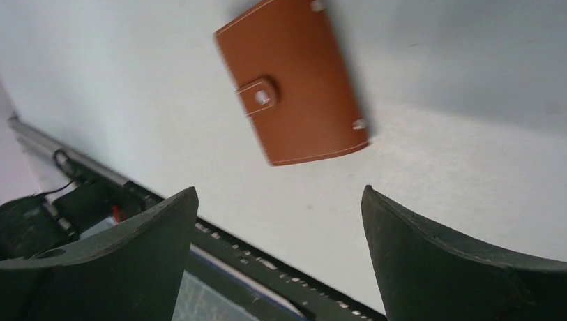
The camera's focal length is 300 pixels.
Seen from the camera, the point at (x=229, y=55) lies at a depth of 206 millimetres.
The estimated depth of the point at (x=19, y=254) from the camera is 359 millimetres.
In the real scene, the point at (x=120, y=187) and the point at (x=554, y=9) are separated by 479 millimetres, point to point.
The real-world distance between the point at (x=417, y=272) and the point at (x=538, y=182) is approximately 120 millimetres.
